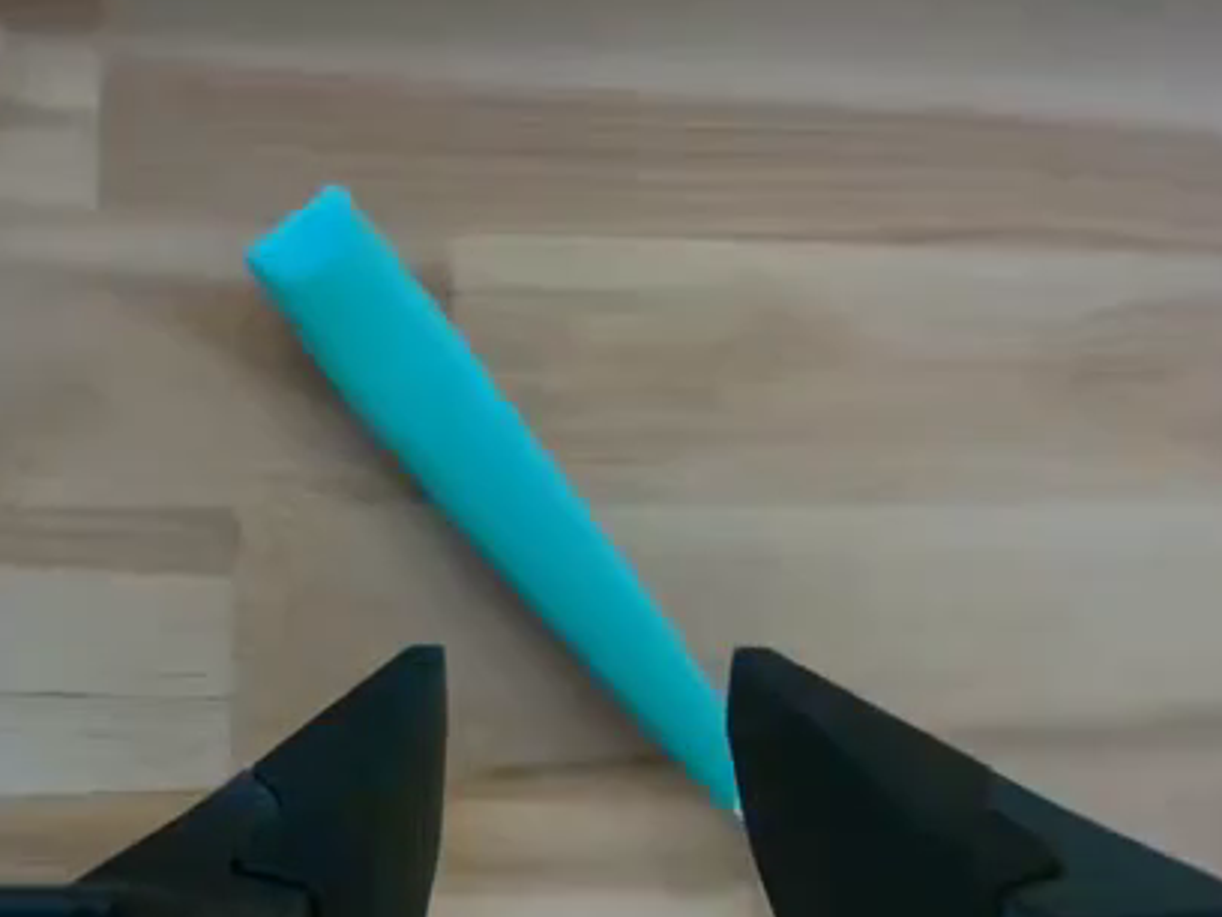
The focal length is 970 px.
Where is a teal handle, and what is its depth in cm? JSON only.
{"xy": [468, 462], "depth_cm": 14.6}
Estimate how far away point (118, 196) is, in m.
0.153
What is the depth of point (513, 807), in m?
0.157
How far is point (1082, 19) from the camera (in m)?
0.171
